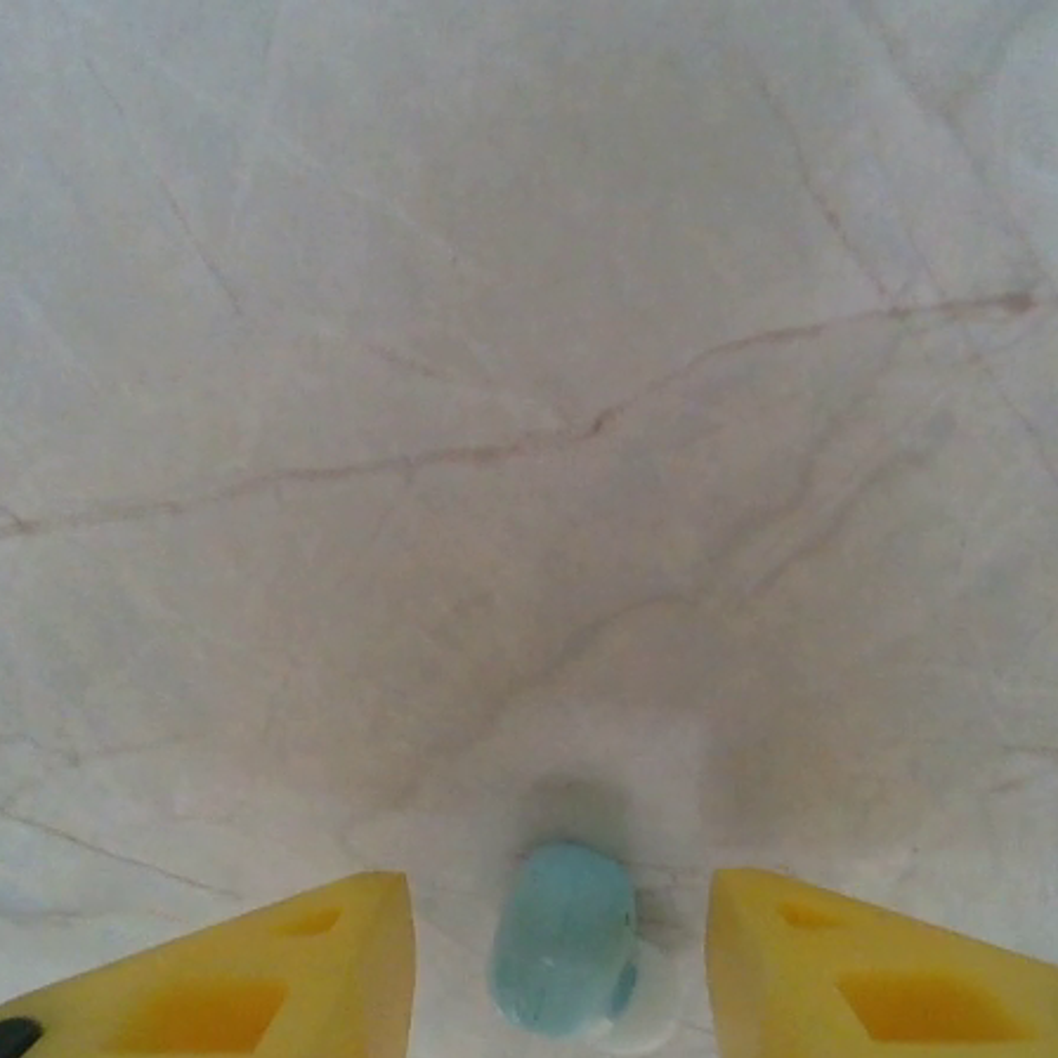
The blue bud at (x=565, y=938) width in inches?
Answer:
0.6 inches
